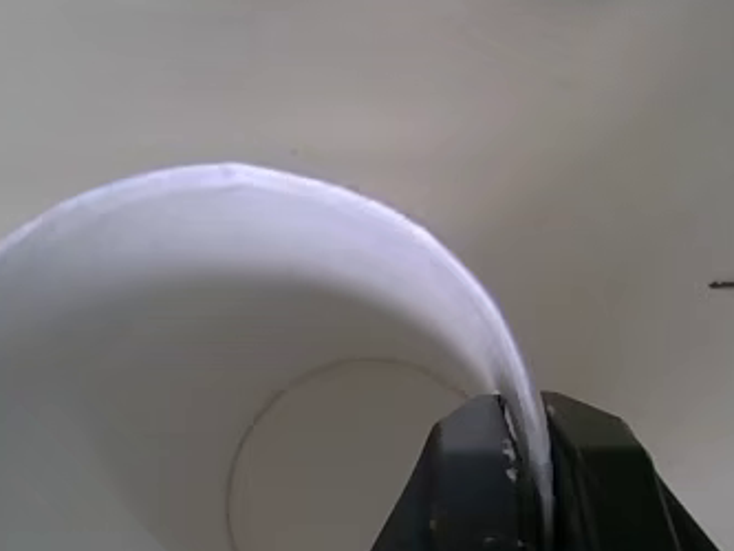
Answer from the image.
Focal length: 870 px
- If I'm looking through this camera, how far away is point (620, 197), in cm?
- Approximately 17.3 centimetres.
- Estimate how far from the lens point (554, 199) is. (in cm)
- The depth is 17.5 centimetres.
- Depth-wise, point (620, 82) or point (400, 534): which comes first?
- Closer: point (400, 534)
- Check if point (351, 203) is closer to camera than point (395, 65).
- yes
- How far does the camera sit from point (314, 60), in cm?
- Looks like 18.9 centimetres.
